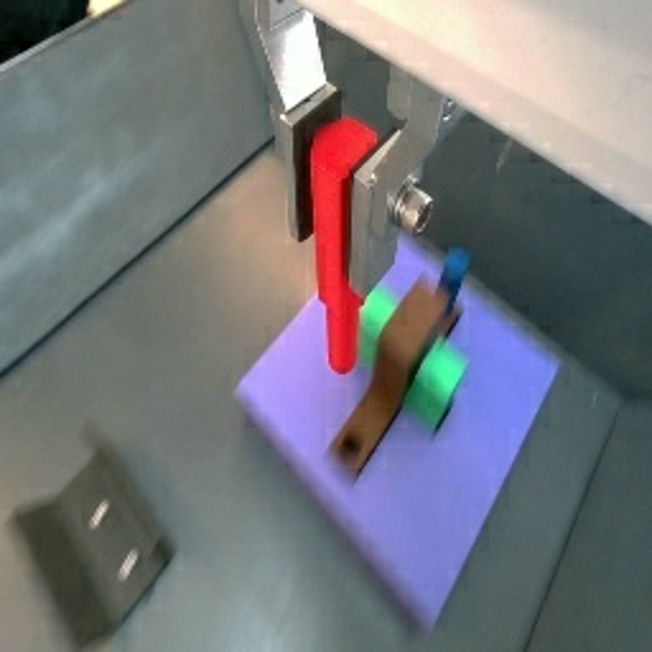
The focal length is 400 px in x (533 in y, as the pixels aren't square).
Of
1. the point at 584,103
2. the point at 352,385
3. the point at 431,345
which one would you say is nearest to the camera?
the point at 584,103

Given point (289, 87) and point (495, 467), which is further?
point (495, 467)

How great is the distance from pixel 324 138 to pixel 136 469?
0.373 metres

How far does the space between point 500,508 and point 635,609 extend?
0.364 ft

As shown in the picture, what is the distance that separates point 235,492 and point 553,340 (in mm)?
383

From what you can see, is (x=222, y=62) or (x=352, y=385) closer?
(x=352, y=385)

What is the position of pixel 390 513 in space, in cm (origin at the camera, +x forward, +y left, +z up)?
(33.8, -6.2, -12.0)

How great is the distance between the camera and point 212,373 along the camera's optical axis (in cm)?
45.5

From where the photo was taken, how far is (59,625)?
0.317 meters

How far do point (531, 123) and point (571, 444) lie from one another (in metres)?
0.437

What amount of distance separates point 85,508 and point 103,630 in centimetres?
9.2

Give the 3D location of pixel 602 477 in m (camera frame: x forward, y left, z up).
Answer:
(0.391, -0.282, -0.113)

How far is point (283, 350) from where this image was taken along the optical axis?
0.406m

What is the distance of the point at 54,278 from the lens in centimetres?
47.5

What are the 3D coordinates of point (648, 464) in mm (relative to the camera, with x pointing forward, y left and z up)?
(371, -310, -98)

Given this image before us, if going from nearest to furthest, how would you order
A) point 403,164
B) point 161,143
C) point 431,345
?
1. point 403,164
2. point 431,345
3. point 161,143

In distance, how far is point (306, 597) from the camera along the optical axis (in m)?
0.359

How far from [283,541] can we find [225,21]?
0.539m

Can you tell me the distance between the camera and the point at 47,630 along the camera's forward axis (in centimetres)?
34.8

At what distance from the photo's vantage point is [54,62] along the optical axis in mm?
472

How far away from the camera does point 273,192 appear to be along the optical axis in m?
0.576

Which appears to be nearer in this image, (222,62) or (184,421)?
(184,421)

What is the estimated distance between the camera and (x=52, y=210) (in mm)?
474
